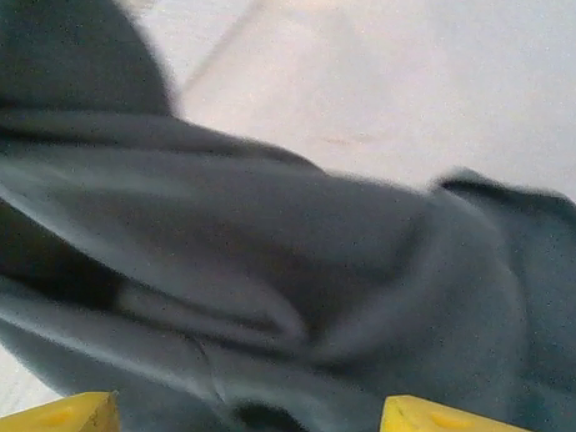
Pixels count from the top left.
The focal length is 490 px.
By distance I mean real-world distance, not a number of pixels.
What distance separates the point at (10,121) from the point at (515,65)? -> about 36.5 centimeters
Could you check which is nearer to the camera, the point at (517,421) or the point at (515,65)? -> the point at (517,421)
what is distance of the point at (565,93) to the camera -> about 33.9 centimeters
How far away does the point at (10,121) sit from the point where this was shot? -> about 8.3 centimeters
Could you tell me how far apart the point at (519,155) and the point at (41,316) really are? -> about 31.0 centimeters
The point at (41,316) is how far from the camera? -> about 11.4 centimeters
